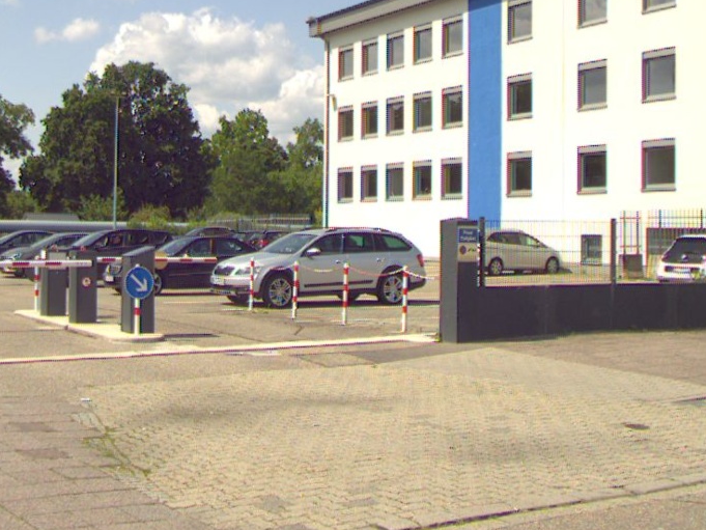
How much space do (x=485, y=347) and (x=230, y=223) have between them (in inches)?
2077

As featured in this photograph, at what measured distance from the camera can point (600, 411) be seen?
9.81 meters

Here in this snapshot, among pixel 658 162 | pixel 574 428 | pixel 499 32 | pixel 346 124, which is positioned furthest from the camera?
pixel 346 124

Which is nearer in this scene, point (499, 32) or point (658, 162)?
point (658, 162)

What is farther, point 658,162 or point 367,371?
point 658,162

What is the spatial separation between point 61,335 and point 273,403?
4.98m

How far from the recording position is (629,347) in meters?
13.6

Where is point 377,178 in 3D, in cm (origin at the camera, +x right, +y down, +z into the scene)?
(106, -403, 5026)

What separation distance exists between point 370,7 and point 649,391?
1608 inches

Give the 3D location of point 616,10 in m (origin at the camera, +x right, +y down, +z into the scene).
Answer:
(9.23, -8.86, 38.94)

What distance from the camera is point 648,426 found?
9.11m

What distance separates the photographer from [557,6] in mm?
41138

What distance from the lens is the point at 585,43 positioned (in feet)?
132

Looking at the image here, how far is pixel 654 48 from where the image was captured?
124 ft

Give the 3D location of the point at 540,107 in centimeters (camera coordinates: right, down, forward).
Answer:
(712, -597, 4198)

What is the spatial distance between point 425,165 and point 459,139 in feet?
7.84

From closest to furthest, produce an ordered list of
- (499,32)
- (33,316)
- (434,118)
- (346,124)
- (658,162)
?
(33,316), (658,162), (499,32), (434,118), (346,124)

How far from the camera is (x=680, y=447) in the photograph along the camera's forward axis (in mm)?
8431

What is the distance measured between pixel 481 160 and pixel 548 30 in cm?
589

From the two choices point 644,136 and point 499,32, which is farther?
point 499,32

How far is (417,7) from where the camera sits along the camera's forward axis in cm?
4778

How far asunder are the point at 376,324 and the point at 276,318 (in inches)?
61.9

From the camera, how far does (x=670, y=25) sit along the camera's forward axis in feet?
122
